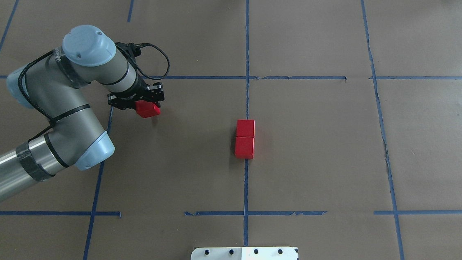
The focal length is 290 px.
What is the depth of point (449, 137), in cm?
83.1
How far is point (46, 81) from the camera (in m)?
0.51
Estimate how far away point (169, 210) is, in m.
0.76
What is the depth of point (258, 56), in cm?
92.9
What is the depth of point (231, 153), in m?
0.81
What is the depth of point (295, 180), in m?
0.79
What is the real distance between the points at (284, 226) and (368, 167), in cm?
28.4
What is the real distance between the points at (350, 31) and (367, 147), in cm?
40.0
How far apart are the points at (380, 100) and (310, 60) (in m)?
0.25
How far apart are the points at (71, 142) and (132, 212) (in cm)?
31.1
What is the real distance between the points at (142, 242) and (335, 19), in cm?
89.5
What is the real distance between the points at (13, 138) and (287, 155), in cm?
78.4
